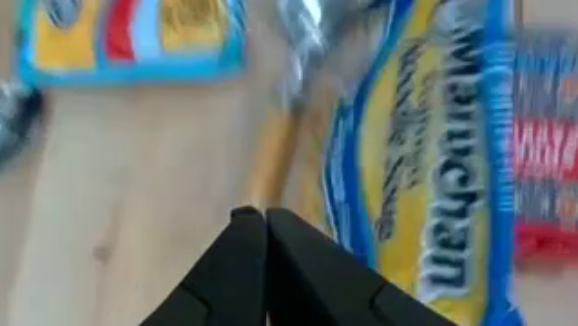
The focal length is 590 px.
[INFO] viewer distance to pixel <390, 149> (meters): 0.20
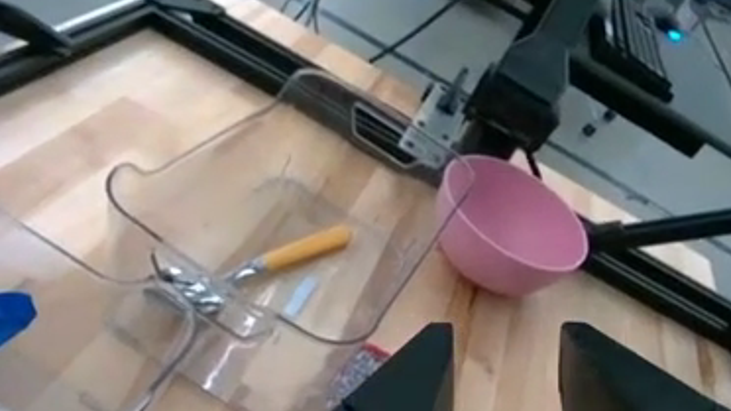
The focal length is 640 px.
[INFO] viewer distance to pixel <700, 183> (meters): 3.16
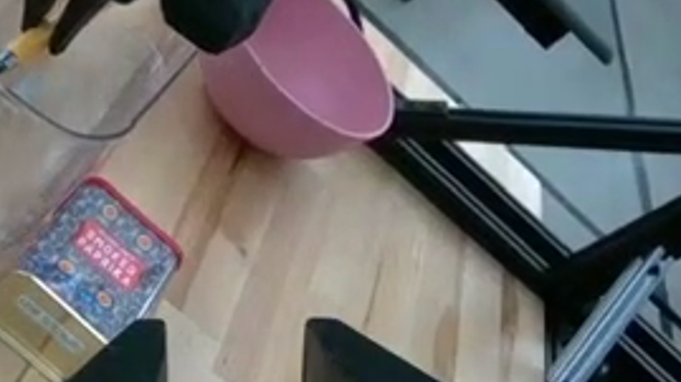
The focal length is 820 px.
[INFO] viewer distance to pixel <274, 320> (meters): 0.50
